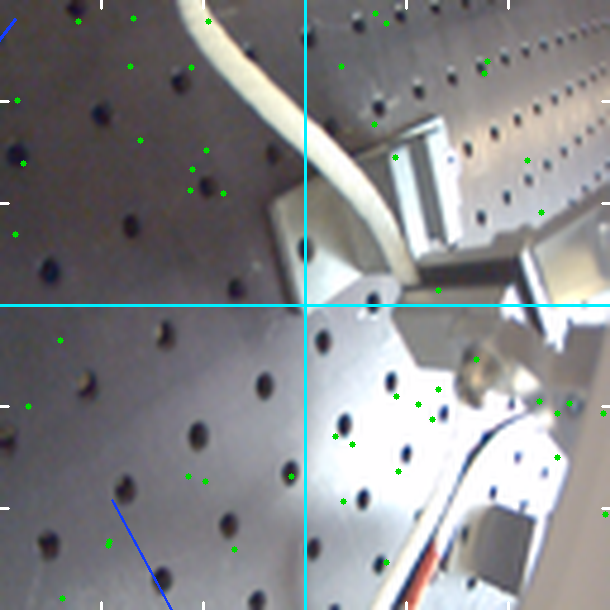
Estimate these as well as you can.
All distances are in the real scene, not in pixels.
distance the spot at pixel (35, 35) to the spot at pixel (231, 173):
2.5 inches
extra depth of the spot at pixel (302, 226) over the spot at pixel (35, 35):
1.8 inches
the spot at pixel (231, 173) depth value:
5.8 inches
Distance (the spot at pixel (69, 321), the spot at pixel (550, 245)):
4.7 inches
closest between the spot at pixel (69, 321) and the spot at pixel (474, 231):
the spot at pixel (69, 321)
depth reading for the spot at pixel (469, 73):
8.4 inches
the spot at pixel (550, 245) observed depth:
4.3 inches
